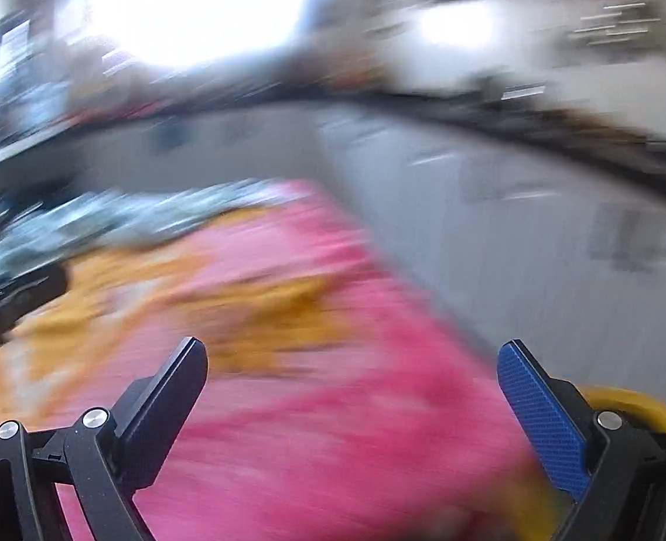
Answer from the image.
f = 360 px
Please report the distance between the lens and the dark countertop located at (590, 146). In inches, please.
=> 22.3 in
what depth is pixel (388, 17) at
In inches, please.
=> 74.1 in
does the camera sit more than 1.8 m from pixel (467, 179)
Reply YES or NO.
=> NO
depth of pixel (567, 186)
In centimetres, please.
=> 65.7 cm
